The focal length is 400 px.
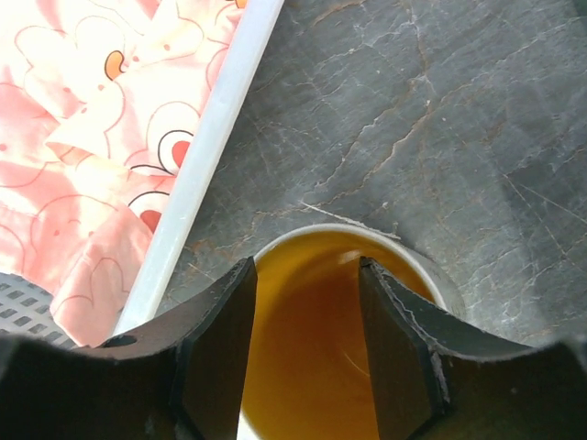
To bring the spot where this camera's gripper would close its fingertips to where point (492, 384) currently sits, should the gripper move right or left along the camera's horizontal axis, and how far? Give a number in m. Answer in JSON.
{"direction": "right", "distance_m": 0.018}

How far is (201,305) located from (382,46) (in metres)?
0.215

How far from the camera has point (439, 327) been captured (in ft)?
0.265

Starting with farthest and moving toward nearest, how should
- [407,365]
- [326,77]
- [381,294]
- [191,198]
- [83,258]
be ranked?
[326,77] > [83,258] > [191,198] > [381,294] > [407,365]

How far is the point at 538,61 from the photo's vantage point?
0.232m

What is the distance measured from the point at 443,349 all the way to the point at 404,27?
0.772ft

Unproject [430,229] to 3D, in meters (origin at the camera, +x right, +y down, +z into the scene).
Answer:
(0.087, 0.006, 0.248)

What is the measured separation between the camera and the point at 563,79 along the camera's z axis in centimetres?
23.0

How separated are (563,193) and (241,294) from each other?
217 mm

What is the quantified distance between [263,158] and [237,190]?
0.028 metres

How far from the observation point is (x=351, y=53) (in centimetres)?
25.2

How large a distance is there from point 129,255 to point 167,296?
2.10 inches

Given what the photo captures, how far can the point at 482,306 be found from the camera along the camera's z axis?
0.800 feet

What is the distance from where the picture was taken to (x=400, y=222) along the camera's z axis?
251 mm

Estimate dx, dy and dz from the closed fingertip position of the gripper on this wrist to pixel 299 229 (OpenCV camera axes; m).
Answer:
(-0.001, -0.011, 0.113)

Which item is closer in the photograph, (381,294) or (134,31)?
(381,294)

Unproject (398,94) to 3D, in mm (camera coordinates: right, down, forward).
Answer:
(67, -79, 248)

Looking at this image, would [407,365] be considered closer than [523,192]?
Yes

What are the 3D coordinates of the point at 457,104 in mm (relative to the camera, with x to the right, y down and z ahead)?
(102, -72, 242)

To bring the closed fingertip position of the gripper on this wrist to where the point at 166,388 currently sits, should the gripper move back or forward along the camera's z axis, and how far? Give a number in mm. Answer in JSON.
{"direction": "back", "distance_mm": 91}

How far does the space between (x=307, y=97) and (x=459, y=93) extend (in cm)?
9.6

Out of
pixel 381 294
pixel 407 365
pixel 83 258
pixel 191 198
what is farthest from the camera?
pixel 83 258

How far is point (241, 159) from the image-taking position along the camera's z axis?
0.884ft

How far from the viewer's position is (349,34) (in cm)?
25.2

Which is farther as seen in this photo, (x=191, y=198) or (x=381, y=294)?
(x=191, y=198)

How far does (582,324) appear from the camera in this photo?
23.3 centimetres

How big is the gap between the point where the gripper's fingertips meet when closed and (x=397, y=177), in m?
0.126
